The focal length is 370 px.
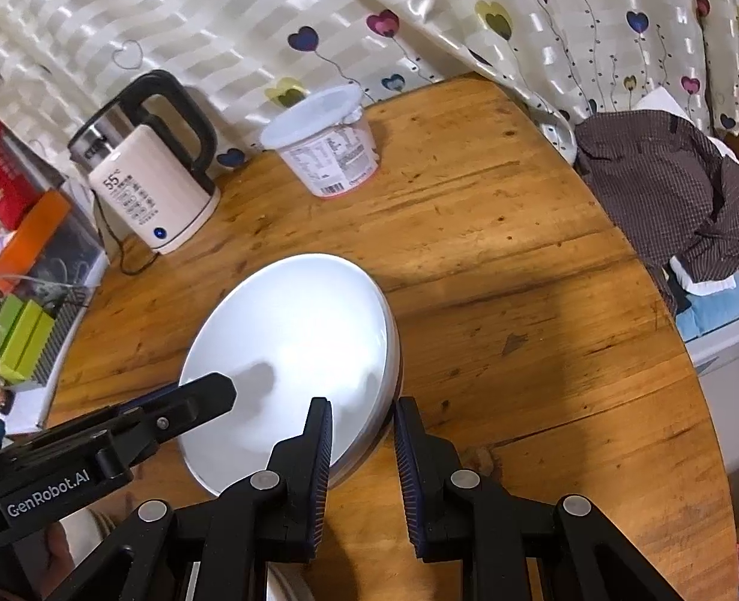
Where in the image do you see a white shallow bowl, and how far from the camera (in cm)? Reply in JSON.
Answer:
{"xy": [293, 338], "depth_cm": 18.1}

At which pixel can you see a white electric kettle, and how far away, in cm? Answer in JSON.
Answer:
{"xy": [155, 186], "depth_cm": 43.0}

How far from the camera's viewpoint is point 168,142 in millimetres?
435

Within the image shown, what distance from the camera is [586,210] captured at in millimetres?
245

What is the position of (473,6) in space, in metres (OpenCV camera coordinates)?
(0.167, -0.461, 0.426)

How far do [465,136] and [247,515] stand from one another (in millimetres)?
398

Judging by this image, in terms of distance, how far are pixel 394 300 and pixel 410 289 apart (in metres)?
0.014

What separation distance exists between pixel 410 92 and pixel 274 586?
59.1 centimetres

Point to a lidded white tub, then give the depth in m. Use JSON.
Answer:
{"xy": [328, 145], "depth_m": 0.330}

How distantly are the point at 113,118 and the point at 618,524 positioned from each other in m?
0.636

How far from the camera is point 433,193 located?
32.4cm

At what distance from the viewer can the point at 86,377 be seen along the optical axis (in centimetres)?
41.2

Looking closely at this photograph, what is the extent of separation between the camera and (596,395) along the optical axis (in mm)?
170

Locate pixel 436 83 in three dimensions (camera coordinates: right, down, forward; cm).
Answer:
(10.4, -33.0, 48.7)

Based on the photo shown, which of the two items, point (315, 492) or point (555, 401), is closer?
point (315, 492)

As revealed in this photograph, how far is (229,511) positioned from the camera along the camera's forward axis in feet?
0.211

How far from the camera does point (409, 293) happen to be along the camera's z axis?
0.876ft

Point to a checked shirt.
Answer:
(670, 193)

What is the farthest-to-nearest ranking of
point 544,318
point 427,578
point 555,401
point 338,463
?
point 544,318
point 555,401
point 427,578
point 338,463

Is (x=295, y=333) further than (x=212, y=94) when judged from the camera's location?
No

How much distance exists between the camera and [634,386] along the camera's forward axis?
0.162 m
